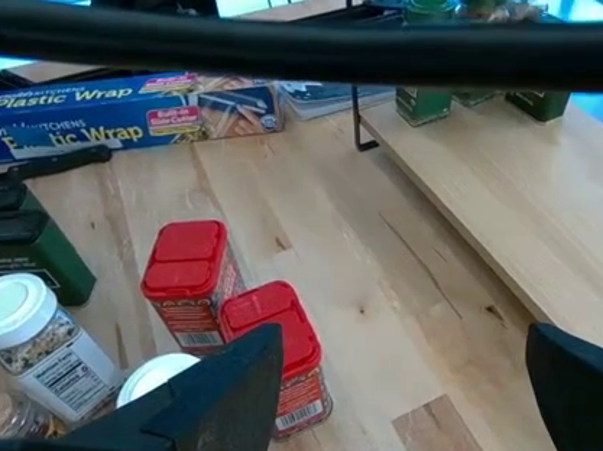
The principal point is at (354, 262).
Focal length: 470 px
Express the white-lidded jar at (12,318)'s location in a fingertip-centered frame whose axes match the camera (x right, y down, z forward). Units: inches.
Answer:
(-7.8, 0.4, 5.5)
